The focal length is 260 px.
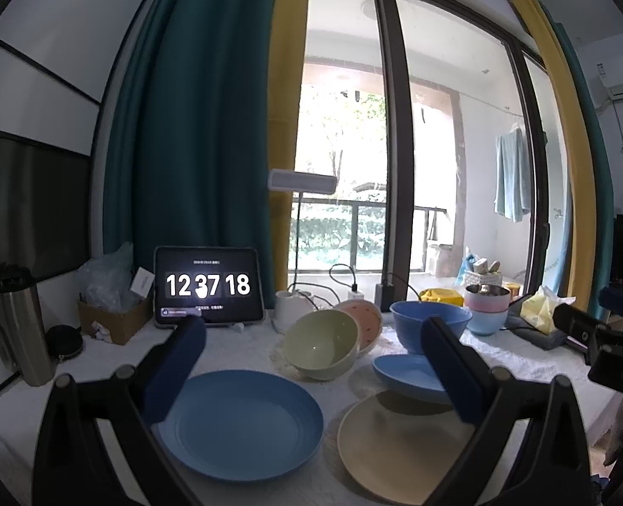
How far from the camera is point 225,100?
1.681 feet

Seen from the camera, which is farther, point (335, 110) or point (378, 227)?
point (378, 227)

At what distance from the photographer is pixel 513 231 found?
77.77 inches

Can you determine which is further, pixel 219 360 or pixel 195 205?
pixel 195 205

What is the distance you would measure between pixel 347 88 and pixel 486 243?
2009mm

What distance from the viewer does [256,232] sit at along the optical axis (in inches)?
23.30

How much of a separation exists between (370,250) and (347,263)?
23.2 centimetres

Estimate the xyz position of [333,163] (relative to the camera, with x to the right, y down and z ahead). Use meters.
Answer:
(0.180, -0.716, 1.991)

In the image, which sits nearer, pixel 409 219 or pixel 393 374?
pixel 393 374

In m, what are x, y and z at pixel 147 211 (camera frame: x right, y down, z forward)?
(-0.401, -0.100, 0.538)

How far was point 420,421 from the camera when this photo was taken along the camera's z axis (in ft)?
0.86

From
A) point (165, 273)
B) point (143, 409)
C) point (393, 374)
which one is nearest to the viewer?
point (143, 409)

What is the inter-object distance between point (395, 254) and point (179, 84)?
768 millimetres

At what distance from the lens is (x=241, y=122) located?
20.25 inches

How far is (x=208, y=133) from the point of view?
529 mm

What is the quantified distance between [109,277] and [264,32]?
631mm

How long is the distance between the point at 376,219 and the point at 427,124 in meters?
1.07

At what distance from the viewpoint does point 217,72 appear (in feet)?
1.61

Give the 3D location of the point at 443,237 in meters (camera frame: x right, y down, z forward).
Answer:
(1.285, -0.146, 2.278)

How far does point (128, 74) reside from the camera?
410mm

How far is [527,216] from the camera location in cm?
151.5

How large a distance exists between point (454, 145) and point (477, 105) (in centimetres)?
60.8

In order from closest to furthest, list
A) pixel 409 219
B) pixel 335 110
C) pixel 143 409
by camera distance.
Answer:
1. pixel 143 409
2. pixel 409 219
3. pixel 335 110
